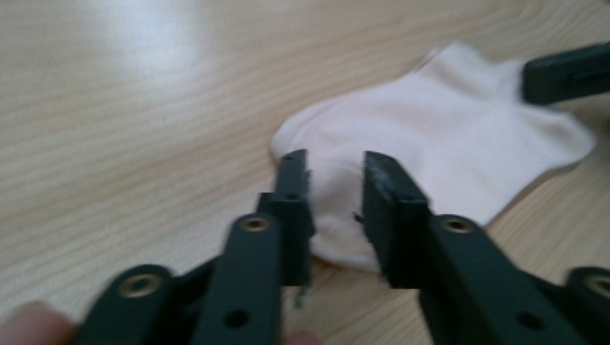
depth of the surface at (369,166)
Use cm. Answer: Roughly 9.6 centimeters.
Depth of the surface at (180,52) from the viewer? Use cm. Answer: 15.9 centimeters from the camera.
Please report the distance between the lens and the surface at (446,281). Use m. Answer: Roughly 0.060 meters from the viewpoint.
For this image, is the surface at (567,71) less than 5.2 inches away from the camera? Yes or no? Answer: no
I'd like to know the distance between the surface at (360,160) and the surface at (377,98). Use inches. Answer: Close to 2.2 inches.
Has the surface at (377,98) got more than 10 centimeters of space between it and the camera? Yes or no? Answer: yes
